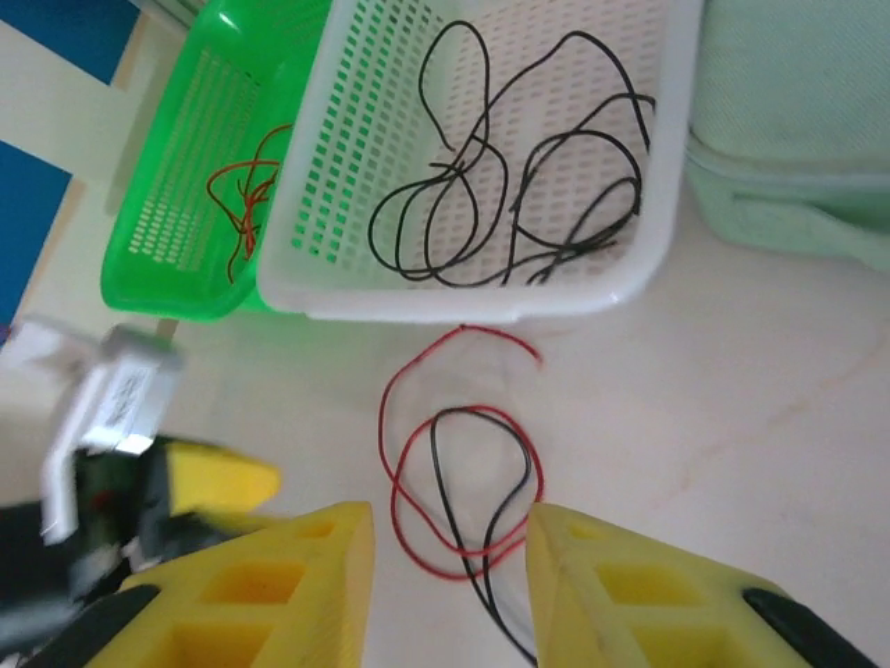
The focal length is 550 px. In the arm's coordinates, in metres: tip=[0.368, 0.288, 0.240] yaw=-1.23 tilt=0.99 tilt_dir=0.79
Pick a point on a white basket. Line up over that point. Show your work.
White basket: pixel (459, 299)
Where the gripper would land: (698, 546)
Offset right in the picture ≈ -0.070 m
Offset up in the picture ≈ 0.110 m
Picture right, in the arm's axes = (cos(yaw), sin(yaw)) = (cos(-1.23), sin(-1.23)) = (0.334, -0.942)
Picture up, in the arm's axes = (-sin(yaw), cos(yaw)) = (0.942, 0.334)
Move = offset right · picture right + offset up · picture up = -0.070 · (0.334, -0.942) + 0.110 · (0.942, 0.334) = (0.080, 0.103) m
Goal = tip + move = (0.368, 0.288) + (0.080, 0.103) = (0.448, 0.391) m
Distance to move = √(0.080² + 0.103²) = 0.130 m
Lined up before moving (within 0.02 m)? 0.130 ≥ 0.02, so no
